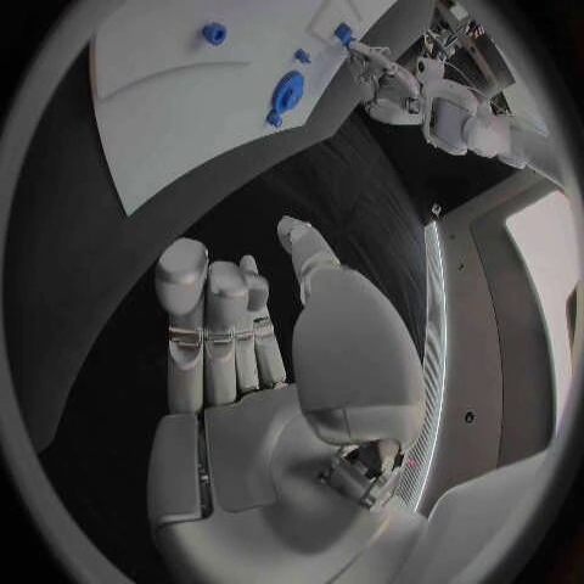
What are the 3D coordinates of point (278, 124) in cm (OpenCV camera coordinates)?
(-1.5, -21.5, 21.3)

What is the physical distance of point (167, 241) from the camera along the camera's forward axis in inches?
9.40

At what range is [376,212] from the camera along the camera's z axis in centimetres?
139.4

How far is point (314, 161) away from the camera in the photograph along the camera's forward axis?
3.507 ft

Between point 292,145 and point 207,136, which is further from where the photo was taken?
point 292,145

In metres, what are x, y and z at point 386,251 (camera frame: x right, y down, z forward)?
(0.926, -0.300, 1.357)

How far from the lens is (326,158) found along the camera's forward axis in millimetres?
1153

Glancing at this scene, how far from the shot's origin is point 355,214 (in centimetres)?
119.6

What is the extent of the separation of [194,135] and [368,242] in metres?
1.33

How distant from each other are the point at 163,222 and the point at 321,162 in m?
1.25

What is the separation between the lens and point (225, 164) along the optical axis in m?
0.24

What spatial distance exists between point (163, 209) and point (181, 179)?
0.143ft

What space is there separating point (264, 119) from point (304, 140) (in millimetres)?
299

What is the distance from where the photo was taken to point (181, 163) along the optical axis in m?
0.15

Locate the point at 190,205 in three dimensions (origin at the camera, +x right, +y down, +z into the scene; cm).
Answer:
(-16.1, -11.5, 23.3)

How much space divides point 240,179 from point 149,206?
0.21m

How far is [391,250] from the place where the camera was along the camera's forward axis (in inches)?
55.81

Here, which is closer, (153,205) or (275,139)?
(153,205)

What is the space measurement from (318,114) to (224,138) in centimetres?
33.2

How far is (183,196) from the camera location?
20.1 centimetres

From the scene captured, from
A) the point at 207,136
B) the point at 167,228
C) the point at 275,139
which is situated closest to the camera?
the point at 207,136

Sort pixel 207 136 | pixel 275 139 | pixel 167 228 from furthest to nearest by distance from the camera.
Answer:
pixel 275 139 > pixel 167 228 > pixel 207 136
